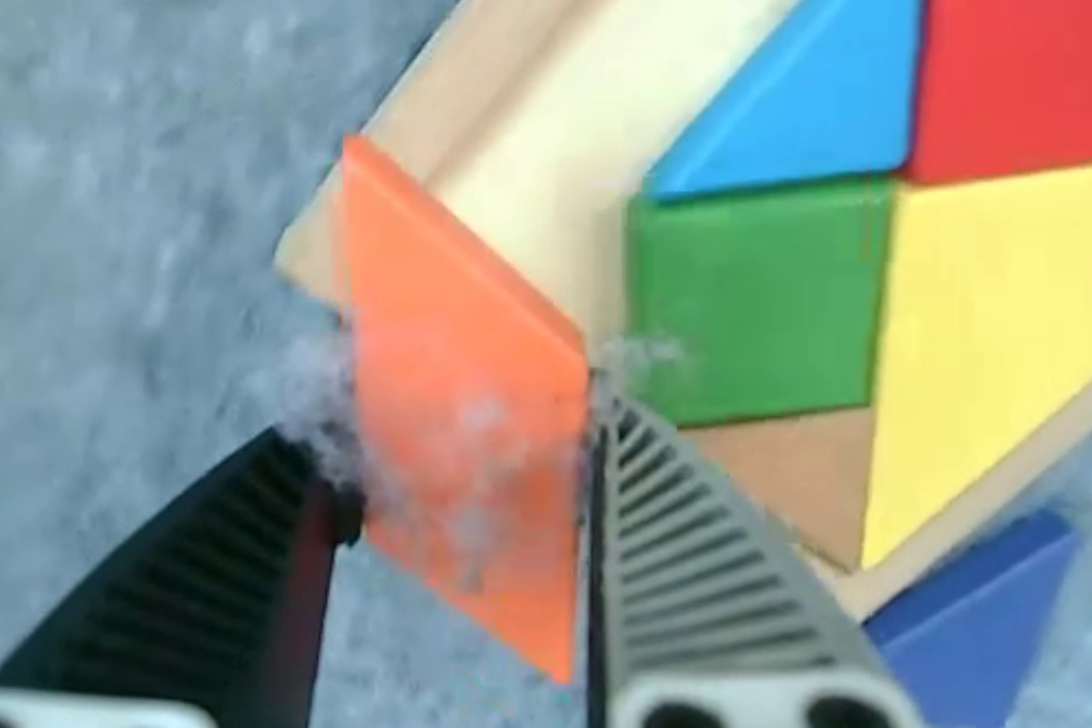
camera depth of the tray at pixel (515, 7):
12.2 cm
the green square grasp width:
3.5 cm
